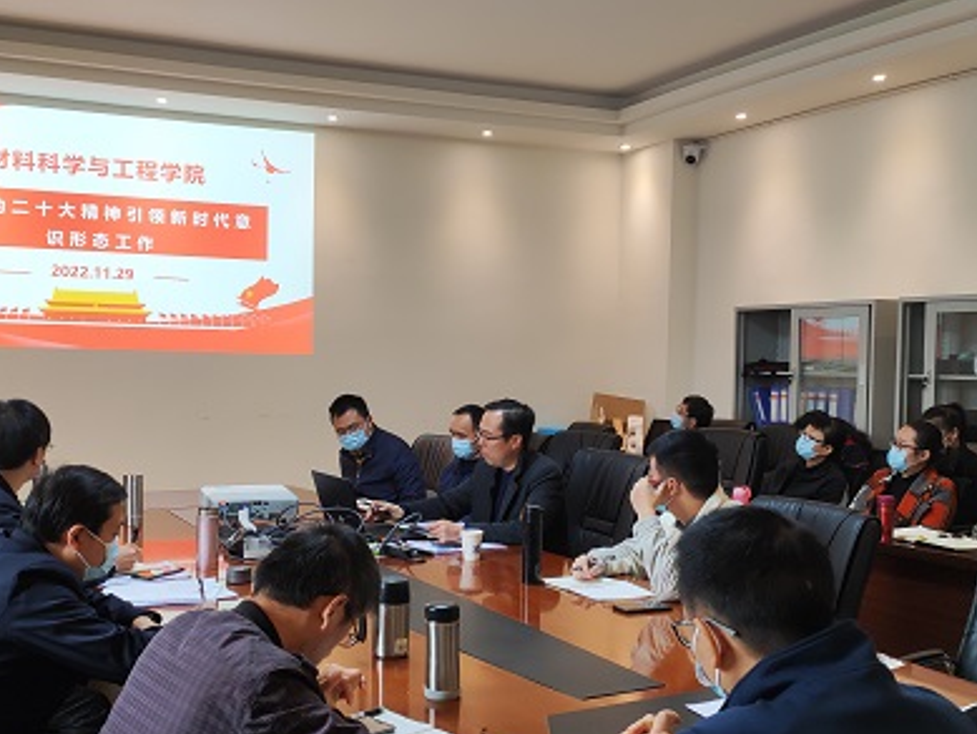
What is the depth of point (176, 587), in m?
3.11
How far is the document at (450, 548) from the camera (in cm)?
393.9
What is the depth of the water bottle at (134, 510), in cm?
422.9
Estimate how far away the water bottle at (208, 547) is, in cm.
333.0
